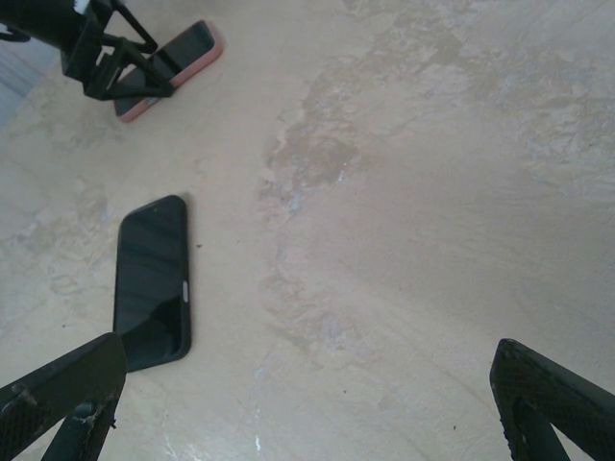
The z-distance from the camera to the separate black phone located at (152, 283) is 325 mm.
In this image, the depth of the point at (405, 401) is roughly 225 mm.
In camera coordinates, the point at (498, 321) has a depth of 223 mm.
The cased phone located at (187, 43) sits 447 mm from the camera.
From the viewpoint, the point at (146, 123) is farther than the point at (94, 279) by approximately 69 mm.
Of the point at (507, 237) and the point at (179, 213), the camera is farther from the point at (179, 213).
